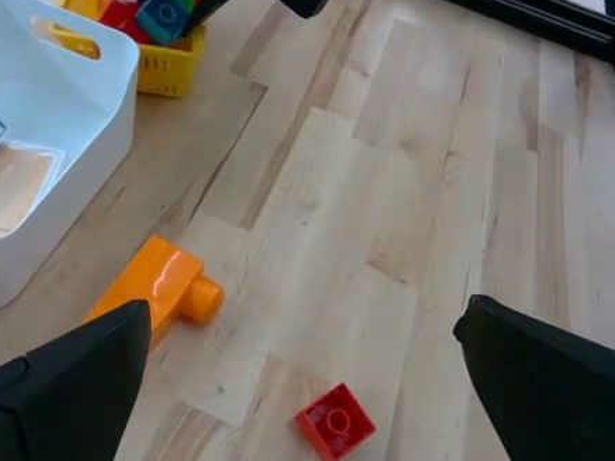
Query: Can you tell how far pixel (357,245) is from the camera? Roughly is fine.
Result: That's 35 centimeters.
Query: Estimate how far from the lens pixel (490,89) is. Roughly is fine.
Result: 51 centimeters from the camera.
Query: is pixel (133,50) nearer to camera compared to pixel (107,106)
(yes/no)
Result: yes
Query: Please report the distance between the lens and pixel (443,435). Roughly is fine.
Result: Looks like 29 centimeters.
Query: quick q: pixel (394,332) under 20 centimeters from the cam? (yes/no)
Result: no
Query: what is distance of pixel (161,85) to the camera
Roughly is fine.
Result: Approximately 36 centimeters.
